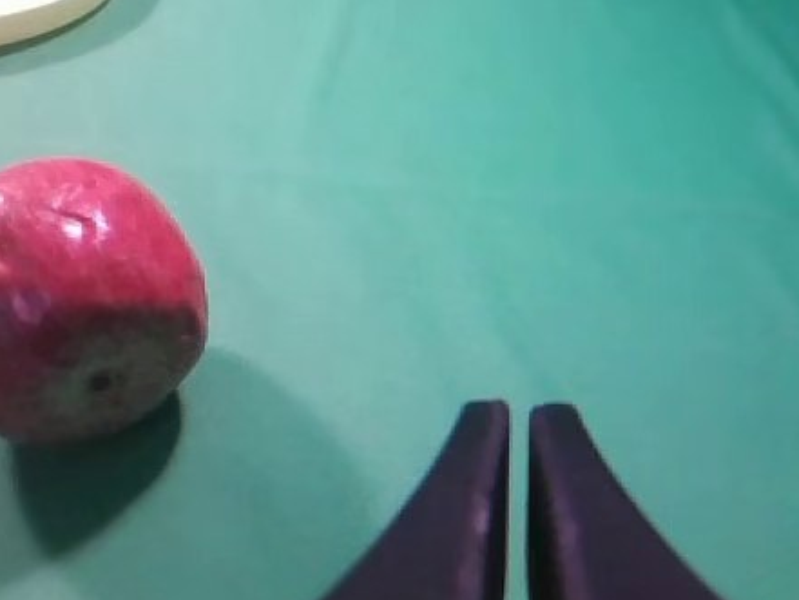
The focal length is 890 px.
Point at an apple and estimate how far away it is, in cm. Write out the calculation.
Pixel: (67, 300)
Edge pixels: (71, 158), (71, 441)
Size in pixels = 441 - 158 = 283 px
Real size ≈ 8.0 cm
Depth = focal length * real size / size in pixels = 890 * 8.0 / 283 = 25.2 cm
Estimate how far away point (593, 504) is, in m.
0.09
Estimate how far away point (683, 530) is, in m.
0.27
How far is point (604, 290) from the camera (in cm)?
34.8
